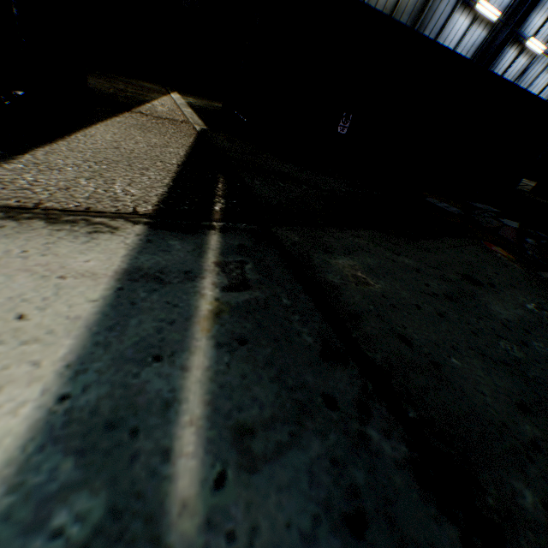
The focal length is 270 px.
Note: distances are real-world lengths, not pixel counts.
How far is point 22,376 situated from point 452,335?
2.61 m

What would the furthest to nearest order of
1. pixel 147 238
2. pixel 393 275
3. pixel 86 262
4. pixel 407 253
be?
pixel 407 253, pixel 393 275, pixel 147 238, pixel 86 262

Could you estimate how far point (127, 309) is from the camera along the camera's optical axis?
1522mm

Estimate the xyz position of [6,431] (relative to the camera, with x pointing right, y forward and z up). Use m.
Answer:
(-0.94, 0.96, -0.55)

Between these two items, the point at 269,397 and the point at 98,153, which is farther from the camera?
the point at 98,153

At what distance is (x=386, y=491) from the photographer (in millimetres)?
1121

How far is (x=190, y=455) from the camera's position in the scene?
3.44 ft

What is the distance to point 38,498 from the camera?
853 mm

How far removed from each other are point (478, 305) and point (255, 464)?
102 inches

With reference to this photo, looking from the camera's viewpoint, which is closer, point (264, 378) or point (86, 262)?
point (264, 378)

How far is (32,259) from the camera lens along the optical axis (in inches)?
64.6

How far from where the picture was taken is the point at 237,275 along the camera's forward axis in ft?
6.67

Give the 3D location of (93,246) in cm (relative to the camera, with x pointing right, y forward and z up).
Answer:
(-124, 188, 19)

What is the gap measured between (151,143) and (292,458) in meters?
4.44

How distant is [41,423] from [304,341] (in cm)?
124

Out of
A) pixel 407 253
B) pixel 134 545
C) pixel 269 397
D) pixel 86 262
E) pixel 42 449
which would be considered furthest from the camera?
pixel 407 253

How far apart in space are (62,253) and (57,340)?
721 millimetres

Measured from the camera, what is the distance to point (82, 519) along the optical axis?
2.76 ft

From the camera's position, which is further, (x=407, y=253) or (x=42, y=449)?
(x=407, y=253)

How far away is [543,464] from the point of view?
141cm

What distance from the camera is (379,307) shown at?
217cm

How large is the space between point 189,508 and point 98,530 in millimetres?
267

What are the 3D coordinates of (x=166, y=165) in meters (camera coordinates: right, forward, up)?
(-1.37, 3.50, 1.38)
